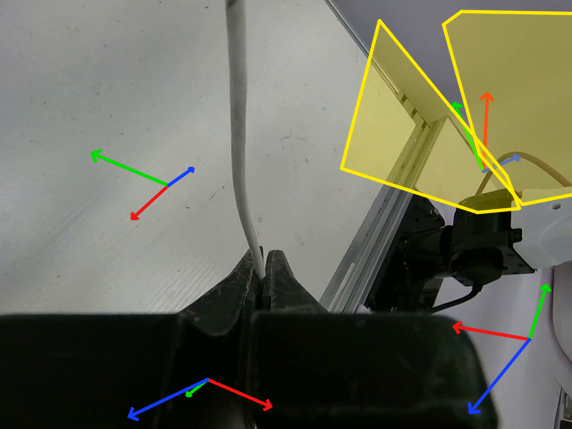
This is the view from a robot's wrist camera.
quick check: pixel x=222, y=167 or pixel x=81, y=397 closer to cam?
pixel x=81, y=397

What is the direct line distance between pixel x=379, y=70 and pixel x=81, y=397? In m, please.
around 0.61m

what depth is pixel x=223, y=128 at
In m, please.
around 0.35m

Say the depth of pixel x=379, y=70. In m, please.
around 0.55m

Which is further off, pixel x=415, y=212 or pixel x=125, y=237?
pixel x=415, y=212

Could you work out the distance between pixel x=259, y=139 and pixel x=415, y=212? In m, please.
around 0.26m

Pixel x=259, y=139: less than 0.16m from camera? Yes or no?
no

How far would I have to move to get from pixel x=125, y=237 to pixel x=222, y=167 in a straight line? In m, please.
around 0.11m

